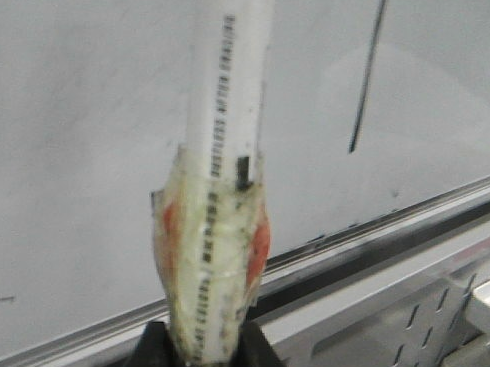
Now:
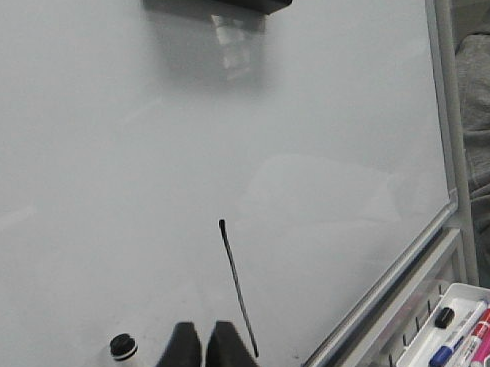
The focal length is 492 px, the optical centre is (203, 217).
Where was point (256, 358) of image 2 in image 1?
[350, 153]
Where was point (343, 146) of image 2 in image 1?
out of view
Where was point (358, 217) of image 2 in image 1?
out of view
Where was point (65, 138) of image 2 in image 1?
out of view
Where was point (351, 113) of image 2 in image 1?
out of view
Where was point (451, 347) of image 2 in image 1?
out of view
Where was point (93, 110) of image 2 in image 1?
out of view
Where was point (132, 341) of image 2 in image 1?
out of view
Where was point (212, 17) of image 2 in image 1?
out of view
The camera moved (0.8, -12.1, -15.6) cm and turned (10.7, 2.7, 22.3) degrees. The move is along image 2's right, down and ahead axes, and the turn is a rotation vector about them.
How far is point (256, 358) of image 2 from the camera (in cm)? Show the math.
Match in image 1: (350, 153)
Lens distortion: small
Corrected for the turn = (350, 153) rotated by (-10.7, -2.7, -22.3) degrees = (307, 198)
Shift in y = 198 - 358 = -160 px
Pixels from centre = 198 - 217 = -19 px
Depth = (focal length · move down - pixels from centre · move ahead) / shift = (492 · (-12.1) - (-19) · (-15.6)) / (-160) = (-5953.2 - 296.4) / (-160) = -6249.6 / (-160) = 39.1 cm
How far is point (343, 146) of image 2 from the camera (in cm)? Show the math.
Match in image 1: out of view, so can't triangulate
Depth by eye ≈ 46.6 cm
